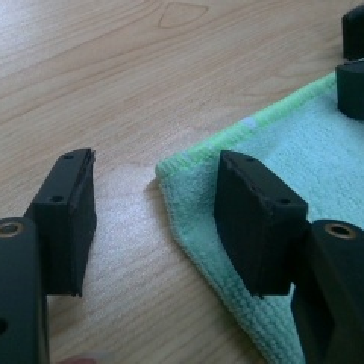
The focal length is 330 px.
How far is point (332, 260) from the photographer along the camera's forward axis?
0.066m

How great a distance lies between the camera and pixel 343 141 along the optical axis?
131 mm

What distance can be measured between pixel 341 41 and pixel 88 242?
0.540 feet

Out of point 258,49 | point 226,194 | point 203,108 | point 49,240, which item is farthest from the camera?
point 258,49

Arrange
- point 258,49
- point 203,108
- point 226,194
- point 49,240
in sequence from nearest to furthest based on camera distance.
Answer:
point 49,240 < point 226,194 < point 203,108 < point 258,49

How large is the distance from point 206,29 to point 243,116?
50 mm

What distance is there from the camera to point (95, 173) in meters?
0.113

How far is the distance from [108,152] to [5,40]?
0.068 metres

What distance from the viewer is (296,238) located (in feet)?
0.256

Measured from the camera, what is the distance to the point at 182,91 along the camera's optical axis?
0.455ft

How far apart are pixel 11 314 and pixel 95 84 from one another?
0.337 ft

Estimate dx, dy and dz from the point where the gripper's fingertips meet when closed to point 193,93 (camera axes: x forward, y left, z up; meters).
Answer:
(0.028, -0.011, 0.039)

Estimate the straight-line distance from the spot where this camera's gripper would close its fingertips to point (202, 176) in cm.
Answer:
1.4

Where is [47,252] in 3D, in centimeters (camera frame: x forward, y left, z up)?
(6.9, 3.0, -1.6)

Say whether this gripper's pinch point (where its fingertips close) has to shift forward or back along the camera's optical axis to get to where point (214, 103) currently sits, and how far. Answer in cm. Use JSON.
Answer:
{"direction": "forward", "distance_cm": 2.8}

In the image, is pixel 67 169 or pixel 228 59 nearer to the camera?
pixel 67 169

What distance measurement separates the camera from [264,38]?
0.544ft

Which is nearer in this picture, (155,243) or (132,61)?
(155,243)

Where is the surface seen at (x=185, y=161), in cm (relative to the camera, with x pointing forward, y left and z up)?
(10.4, -0.1, 0.6)

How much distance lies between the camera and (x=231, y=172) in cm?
9.2

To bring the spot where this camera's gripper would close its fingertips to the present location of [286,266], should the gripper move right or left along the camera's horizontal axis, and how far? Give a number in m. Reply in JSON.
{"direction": "right", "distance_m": 0.030}

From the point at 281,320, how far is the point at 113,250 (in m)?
0.052

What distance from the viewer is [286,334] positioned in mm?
92

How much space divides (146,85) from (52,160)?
0.051 meters

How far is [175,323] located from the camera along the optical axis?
0.099m

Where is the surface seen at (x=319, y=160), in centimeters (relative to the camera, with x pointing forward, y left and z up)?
(12.3, -4.7, 0.8)

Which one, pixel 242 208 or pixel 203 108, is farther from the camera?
pixel 203 108
